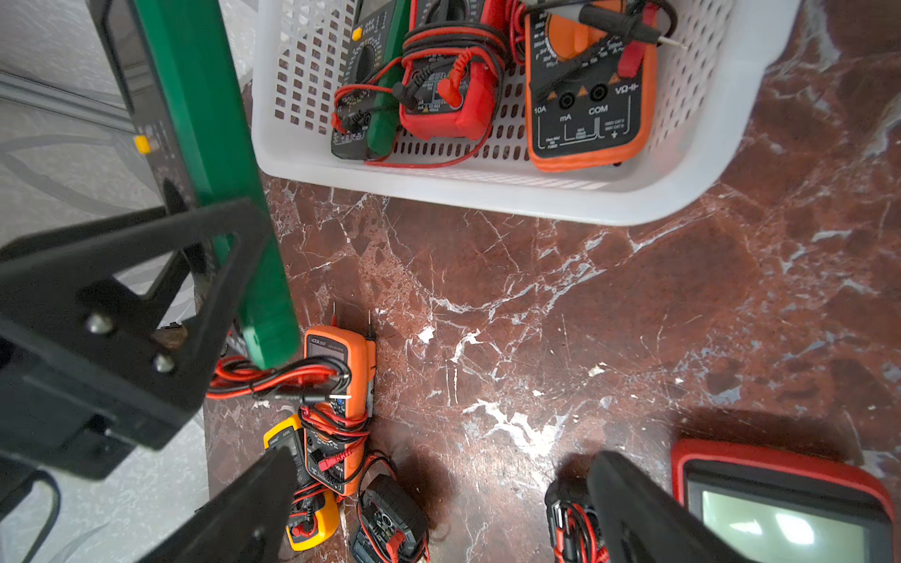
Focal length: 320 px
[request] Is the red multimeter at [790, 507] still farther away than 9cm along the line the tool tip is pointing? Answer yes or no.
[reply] No.
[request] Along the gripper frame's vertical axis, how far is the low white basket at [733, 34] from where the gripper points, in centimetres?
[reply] Go 11.3cm up.
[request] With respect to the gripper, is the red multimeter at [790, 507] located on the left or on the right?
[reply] Right.
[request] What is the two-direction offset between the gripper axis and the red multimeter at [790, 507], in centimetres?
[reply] It's 18.5cm to the right and 8.6cm down.
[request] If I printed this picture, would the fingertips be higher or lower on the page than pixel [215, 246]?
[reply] The fingertips are lower in the picture.
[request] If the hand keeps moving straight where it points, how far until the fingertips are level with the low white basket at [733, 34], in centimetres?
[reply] The low white basket at [733, 34] is 8.4cm ahead.
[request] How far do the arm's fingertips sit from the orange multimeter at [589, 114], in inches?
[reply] roughly 8.3in
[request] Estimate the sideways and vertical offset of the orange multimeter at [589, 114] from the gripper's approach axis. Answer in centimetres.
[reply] It's 9.5cm to the right and 8.8cm up.
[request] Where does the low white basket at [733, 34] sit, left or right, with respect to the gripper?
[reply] Right!
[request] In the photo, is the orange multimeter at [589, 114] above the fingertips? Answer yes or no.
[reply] Yes.
